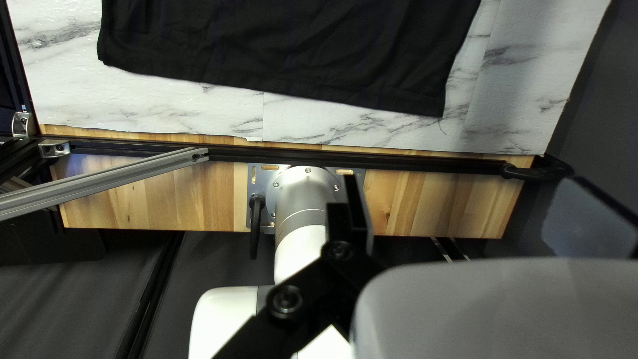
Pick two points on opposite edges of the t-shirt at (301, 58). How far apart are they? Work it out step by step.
True size: about 47.2 cm
Endpoints: (99, 58), (454, 58)
Size in the image = 454 - 99 = 355 px
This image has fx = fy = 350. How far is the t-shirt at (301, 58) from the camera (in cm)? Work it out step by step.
Distance = focal length * true size / size in the image = 350 * 47.2 / 355 = 46.5 cm
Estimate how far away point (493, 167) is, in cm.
57.1
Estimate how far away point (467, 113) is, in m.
0.532
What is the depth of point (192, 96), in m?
0.485
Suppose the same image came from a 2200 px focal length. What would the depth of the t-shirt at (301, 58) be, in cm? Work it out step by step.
Distance = focal length * true size / size in the image = 2200 * 47.2 / 355 = 292.5 cm
